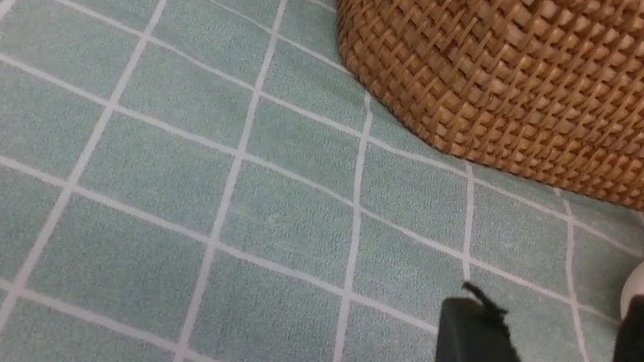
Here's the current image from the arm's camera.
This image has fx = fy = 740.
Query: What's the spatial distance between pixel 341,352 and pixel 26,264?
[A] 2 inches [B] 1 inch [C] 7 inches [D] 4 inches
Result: D
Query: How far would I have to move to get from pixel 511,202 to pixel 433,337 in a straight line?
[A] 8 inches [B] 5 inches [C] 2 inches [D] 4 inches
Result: D
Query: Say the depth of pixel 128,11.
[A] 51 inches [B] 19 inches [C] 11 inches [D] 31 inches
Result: C
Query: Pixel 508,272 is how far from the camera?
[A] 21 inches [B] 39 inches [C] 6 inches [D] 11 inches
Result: D
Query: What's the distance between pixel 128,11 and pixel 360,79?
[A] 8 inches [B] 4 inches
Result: B
